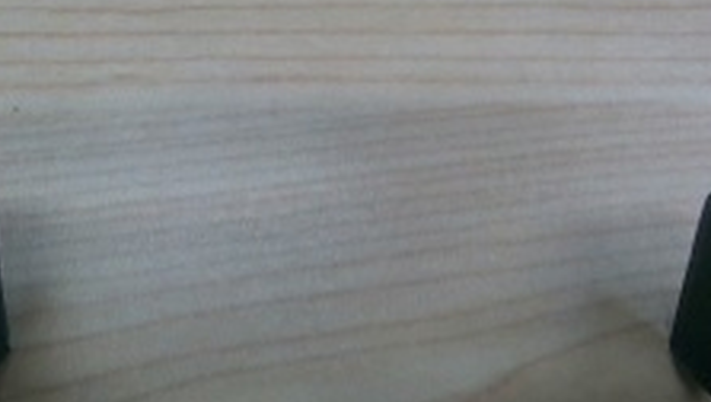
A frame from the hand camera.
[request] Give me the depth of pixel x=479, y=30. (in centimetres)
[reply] 12.3
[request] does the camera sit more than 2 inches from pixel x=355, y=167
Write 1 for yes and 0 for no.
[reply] 1
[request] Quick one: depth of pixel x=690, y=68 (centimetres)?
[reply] 12.4
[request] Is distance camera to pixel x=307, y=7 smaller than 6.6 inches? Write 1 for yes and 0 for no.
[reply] 1
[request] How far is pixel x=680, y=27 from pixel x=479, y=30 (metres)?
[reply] 0.036
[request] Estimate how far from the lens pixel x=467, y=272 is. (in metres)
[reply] 0.105
